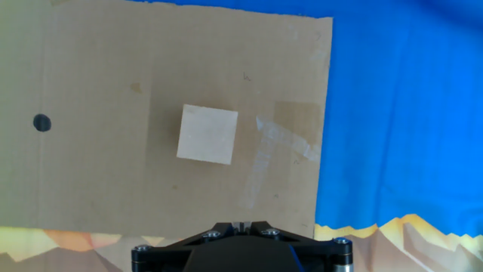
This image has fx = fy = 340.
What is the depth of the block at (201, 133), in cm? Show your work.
Real span: about 5.8 cm
Opposite edges: (181, 130), (234, 138)
Span in the image = sqrt((234 - 181)^2 + (138 - 130)^2) = 54 px
Depth = focal length * real span / span in the image = 340 * 5.8 / 54 = 36.5 cm
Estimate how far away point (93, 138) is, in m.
0.424
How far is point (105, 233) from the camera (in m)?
0.435
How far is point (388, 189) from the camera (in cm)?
45.0
